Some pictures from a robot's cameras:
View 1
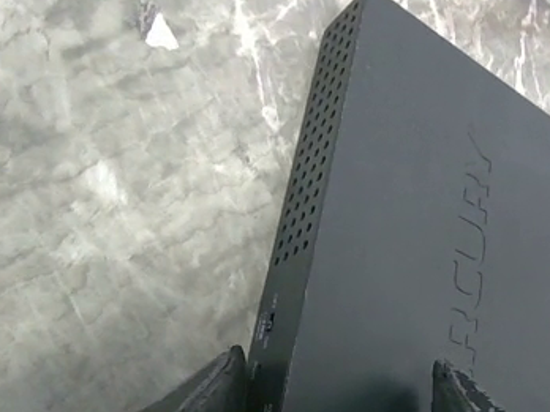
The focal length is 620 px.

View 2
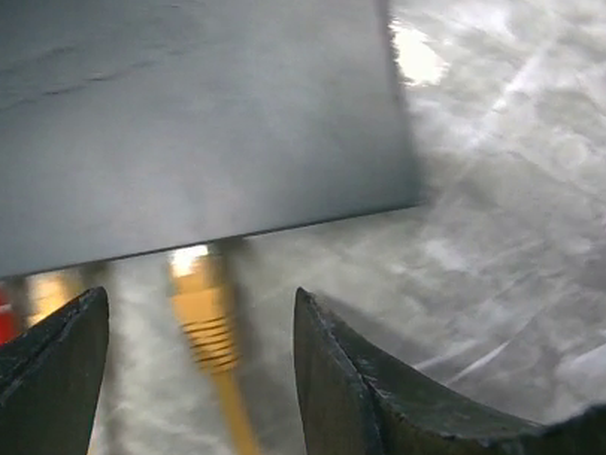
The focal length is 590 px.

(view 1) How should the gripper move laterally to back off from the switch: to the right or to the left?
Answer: Left.
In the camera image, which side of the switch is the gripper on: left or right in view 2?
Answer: Right.
